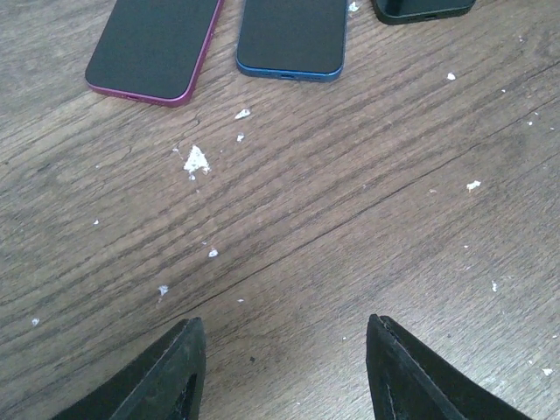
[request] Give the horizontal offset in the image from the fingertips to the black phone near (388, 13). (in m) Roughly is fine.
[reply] 0.07 m to the right.
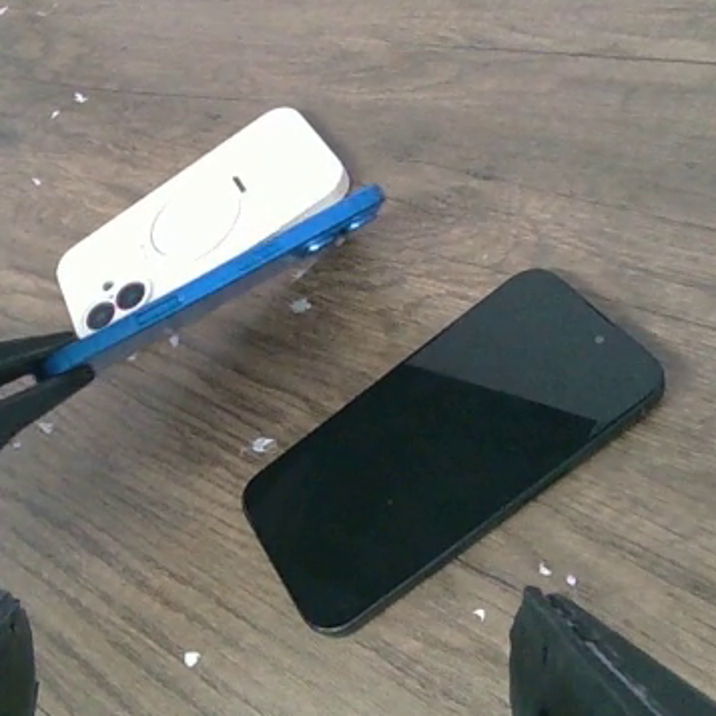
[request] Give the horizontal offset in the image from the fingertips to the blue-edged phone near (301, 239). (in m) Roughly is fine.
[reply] 0.01 m to the right.
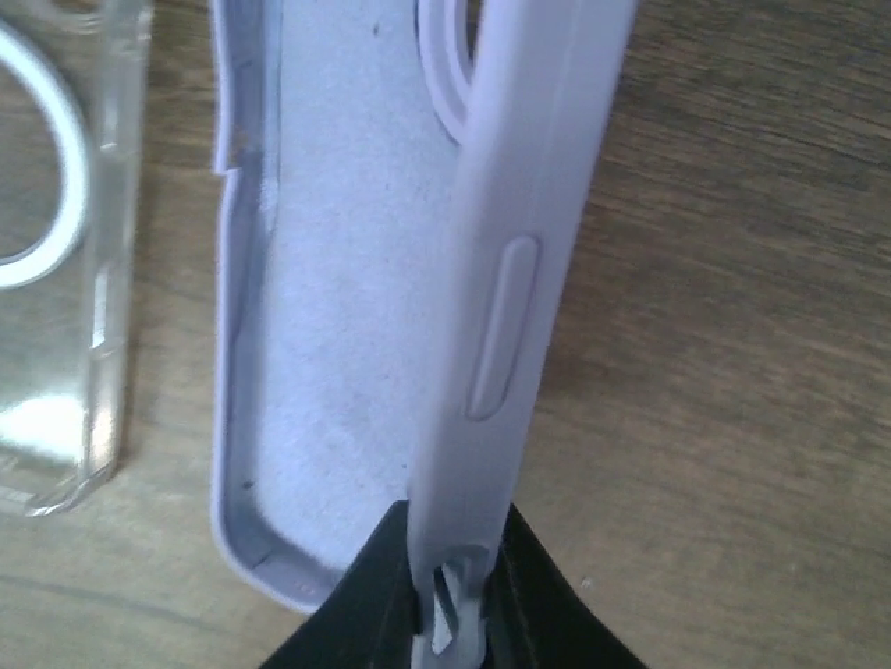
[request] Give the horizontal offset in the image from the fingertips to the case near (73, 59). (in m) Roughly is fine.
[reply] 0.08 m to the left.
